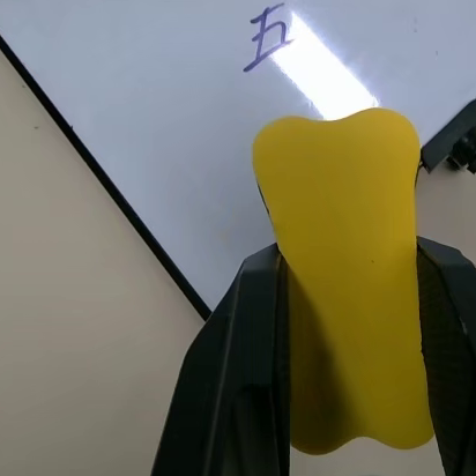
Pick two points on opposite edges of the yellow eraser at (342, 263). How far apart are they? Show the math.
True span: about 6.4 cm
Opposite edges: (334, 120), (353, 439)
Apparent span = sqrt((353 - 334)^2 + (439 - 120)^2) = 320 px
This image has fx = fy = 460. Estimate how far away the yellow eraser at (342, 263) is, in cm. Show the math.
Depth = focal length * true span / apparent span = 460 * 6.4 / 320 = 9.2 cm
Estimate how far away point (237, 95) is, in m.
0.196
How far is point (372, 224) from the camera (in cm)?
9.0
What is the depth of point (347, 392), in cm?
8.9
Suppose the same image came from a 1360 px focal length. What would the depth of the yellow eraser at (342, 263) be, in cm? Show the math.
Depth = focal length * true span / apparent span = 1360 * 6.4 / 320 = 27.2 cm
